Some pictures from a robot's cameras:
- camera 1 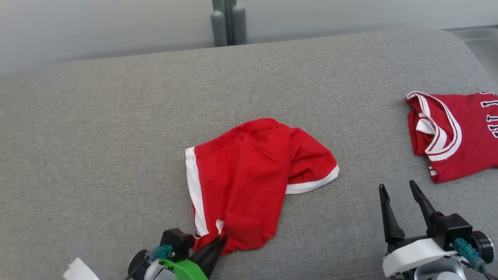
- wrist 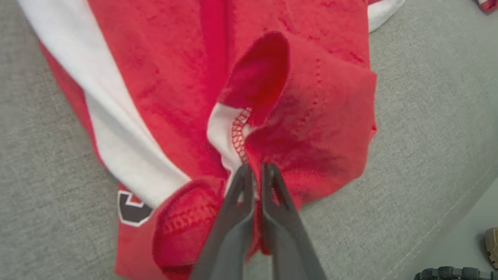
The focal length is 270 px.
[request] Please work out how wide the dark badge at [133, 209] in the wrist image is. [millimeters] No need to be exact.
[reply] Something like 13 millimeters.
